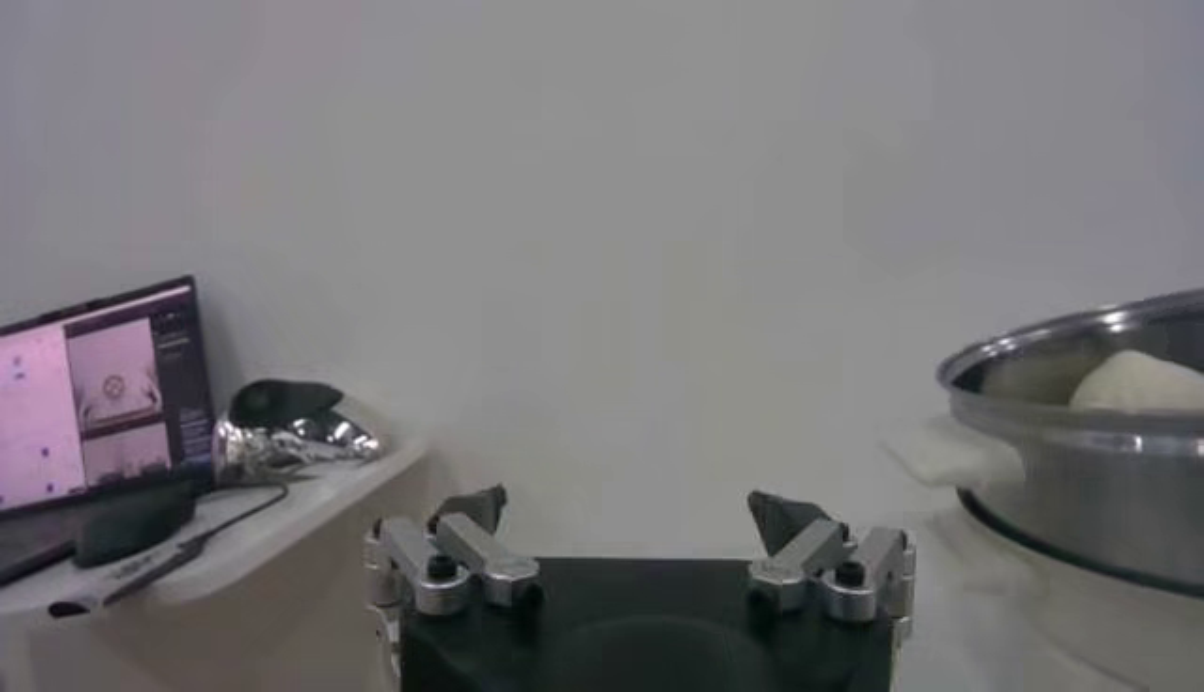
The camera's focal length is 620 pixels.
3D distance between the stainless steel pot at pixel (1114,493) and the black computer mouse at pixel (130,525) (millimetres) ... 653
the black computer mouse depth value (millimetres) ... 501
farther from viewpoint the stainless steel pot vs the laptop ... laptop
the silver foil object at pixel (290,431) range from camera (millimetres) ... 671
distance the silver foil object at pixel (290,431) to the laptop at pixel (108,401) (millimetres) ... 289
